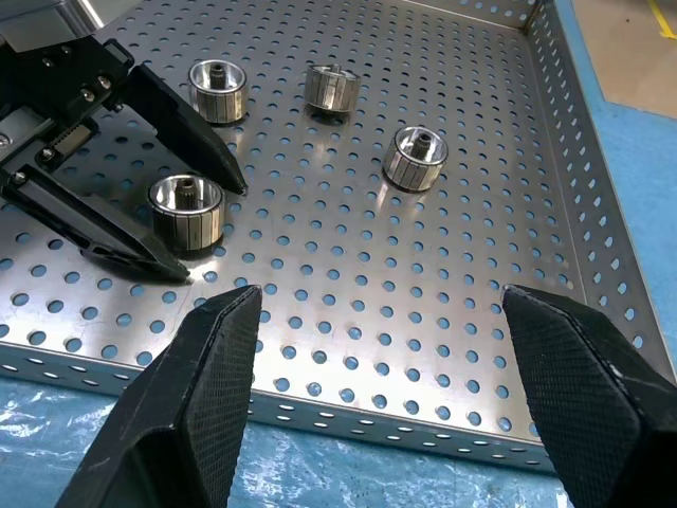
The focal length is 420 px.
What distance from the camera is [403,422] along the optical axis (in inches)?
6.47

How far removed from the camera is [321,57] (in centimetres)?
33.5

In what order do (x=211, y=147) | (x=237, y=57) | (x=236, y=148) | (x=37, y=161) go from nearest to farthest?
(x=37, y=161) → (x=211, y=147) → (x=236, y=148) → (x=237, y=57)

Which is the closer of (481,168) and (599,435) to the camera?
(599,435)

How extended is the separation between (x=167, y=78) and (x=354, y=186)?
15.2cm

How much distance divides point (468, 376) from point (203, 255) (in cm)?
14.9

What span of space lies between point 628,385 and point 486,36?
43.3 centimetres

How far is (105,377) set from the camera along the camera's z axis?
16.4 cm

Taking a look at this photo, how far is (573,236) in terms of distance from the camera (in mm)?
277

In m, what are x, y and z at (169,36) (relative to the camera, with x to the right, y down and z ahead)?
(-0.124, -0.164, 0.314)

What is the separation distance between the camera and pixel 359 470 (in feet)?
0.573

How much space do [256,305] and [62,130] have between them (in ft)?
0.419

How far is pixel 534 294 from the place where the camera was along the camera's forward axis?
0.091 m

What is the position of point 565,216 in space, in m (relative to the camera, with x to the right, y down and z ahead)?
(0.161, -0.026, 0.288)

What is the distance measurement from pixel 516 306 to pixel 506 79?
347 mm

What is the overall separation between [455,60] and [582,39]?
0.176 metres

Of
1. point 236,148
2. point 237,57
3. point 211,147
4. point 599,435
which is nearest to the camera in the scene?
point 599,435

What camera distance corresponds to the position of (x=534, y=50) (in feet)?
1.334

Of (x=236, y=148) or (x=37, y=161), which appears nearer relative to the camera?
(x=37, y=161)

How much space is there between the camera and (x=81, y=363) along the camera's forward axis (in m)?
0.162

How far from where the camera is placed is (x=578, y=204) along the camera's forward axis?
11.14 inches

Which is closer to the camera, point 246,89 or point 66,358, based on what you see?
point 66,358

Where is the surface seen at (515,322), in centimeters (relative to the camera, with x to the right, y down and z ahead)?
(4.2, 1.6, 9.7)
